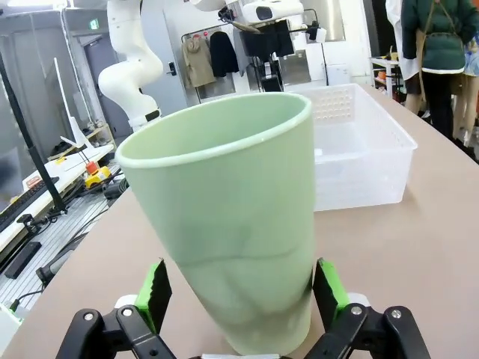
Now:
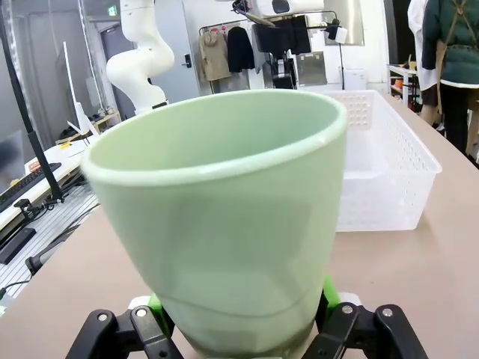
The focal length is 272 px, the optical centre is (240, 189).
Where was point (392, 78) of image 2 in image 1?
[375, 71]
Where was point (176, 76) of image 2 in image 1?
[163, 85]
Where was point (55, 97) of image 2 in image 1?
[43, 114]
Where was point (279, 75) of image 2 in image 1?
[266, 76]
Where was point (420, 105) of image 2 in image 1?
[405, 94]
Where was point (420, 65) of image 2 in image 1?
[401, 55]
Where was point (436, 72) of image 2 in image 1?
[417, 61]
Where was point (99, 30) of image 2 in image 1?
[82, 44]
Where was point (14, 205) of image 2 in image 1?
[17, 221]
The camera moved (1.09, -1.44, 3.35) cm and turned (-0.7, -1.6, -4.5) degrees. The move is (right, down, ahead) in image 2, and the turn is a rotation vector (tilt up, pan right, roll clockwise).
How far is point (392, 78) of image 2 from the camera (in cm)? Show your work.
Same point in image 1: (375, 71)
Lens distortion: too large to triangulate
Depth by eye ~ 278.9 cm
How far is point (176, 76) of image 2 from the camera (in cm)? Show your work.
Same point in image 1: (163, 85)
Lens distortion: too large to triangulate
Depth by eye ~ 383.6 cm
